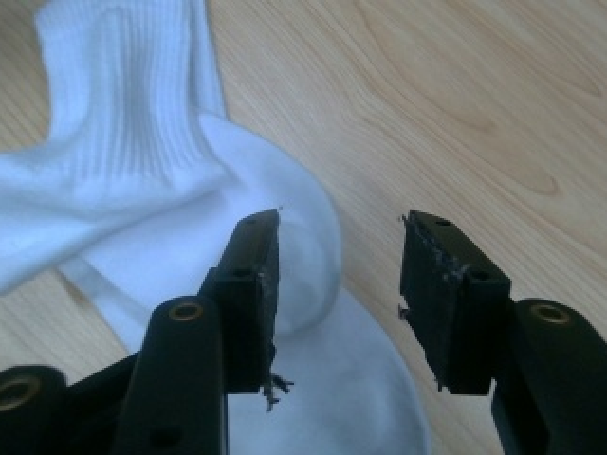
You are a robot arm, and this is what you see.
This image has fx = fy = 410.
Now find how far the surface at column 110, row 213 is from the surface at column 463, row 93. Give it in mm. 173
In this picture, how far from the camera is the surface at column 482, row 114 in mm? 205
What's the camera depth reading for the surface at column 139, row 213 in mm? 147
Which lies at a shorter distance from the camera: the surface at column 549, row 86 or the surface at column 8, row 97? surface at column 8, row 97
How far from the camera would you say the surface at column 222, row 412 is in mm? 52
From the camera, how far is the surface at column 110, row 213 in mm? 141
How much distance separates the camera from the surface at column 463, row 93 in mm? 208
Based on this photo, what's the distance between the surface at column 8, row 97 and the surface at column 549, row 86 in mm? 264
